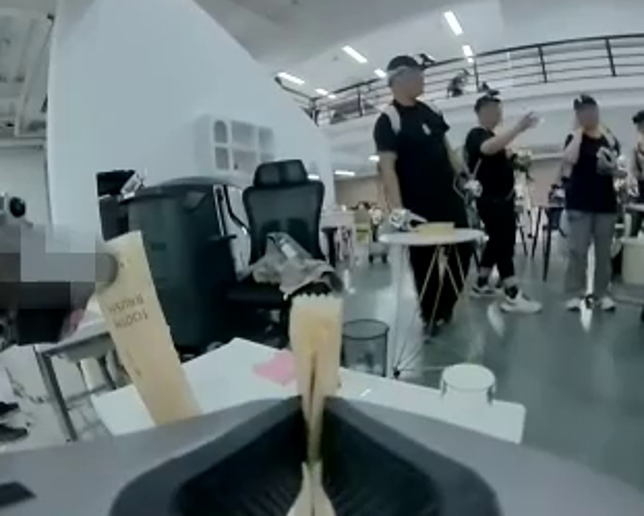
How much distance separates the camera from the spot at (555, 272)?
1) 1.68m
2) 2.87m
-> 2
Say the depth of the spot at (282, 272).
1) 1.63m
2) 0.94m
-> 1
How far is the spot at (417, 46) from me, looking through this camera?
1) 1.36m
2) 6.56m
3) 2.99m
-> 2
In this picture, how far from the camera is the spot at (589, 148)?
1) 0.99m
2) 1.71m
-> 2
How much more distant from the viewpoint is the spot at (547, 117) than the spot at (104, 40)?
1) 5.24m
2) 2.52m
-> 2
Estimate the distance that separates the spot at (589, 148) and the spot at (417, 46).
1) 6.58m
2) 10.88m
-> 1
